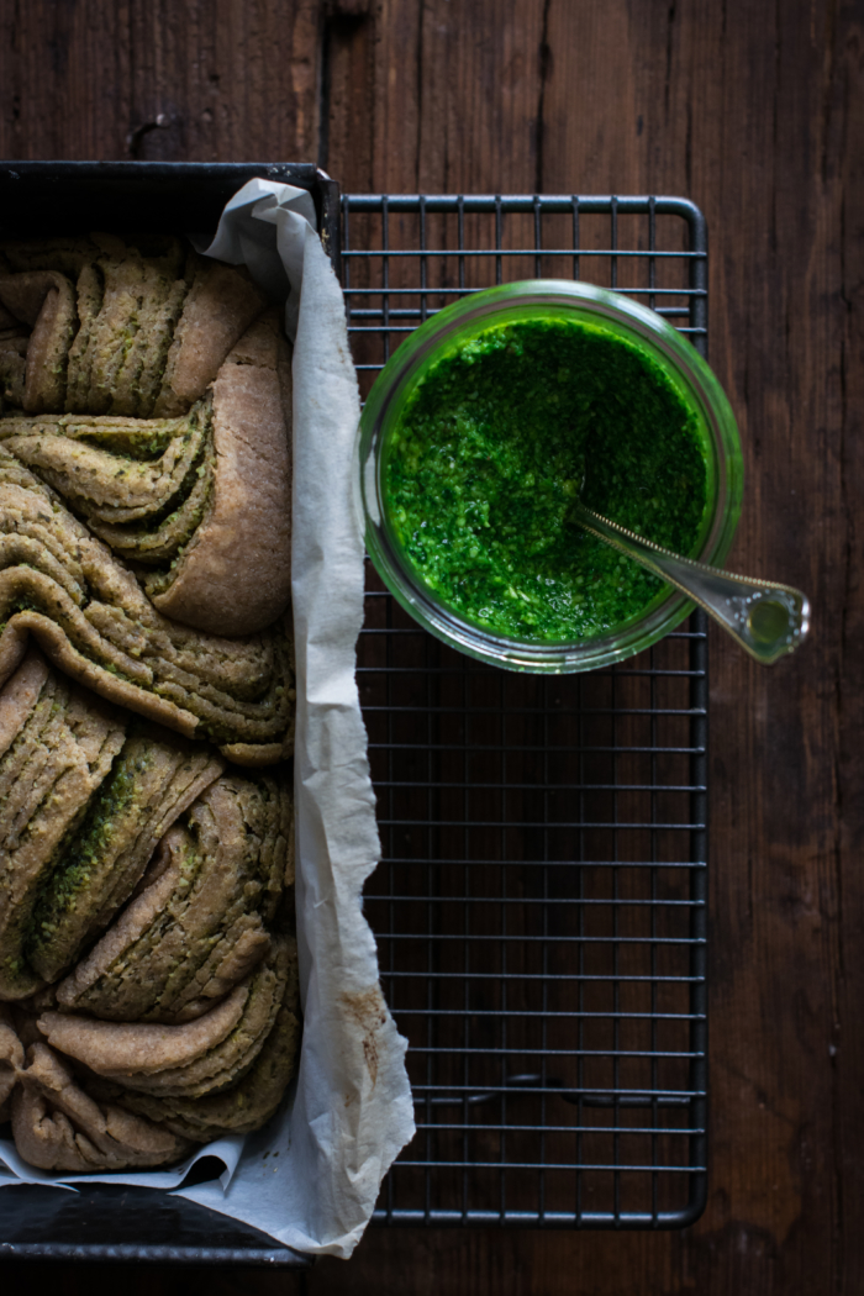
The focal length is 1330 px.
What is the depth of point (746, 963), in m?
0.389
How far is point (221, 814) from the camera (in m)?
0.334
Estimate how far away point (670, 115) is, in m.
0.385
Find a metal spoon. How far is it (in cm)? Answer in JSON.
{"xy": [716, 591], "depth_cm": 28.5}
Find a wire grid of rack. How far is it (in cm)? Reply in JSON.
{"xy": [537, 809], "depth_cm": 37.8}
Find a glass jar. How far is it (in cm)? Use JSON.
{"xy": [620, 326], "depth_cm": 32.5}
